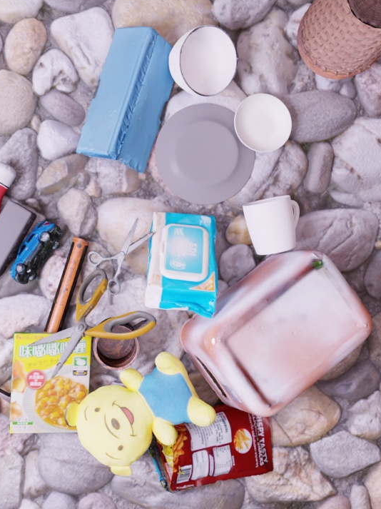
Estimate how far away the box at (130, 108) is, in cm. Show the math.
Edge pixels: (150, 27), (108, 159)
True span across the view ≈ 24.2 cm
Span in pixels = √((150 - 108)² + (159 - 27)²) = 139 px
Focal length ≈ 650 px
Distance from the camera = focal length × true span / span in pixels = 650 × 24.2 / 139 = 113.2 cm
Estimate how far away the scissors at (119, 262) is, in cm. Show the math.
Edge pixels: (151, 230), (110, 300)
True span across the view ≈ 13.8 cm
Span in pixels = √((151 - 110)² + (300 - 230)²) = 81 px
Distance from the camera = focal length × true span / span in pixels = 650 × 13.8 / 81 = 110.7 cm
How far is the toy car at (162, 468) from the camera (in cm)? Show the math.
Edge pixels: (154, 438), (167, 490)
True span across the view ≈ 9.4 cm
Span in pixels = √((167 - 154)² + (490 - 438)²) = 54 px
Distance from the camera = focal length × true span / span in pixels = 650 × 9.4 / 54 = 113.1 cm
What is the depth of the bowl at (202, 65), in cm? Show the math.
Edge pixels: (204, 25), (204, 96)
True span across the view ≈ 12.1 cm
Span in pixels = 96 - 25 = 71 px
Distance from the camera = focal length × true span / span in pixels = 650 × 12.1 / 71 = 110.8 cm
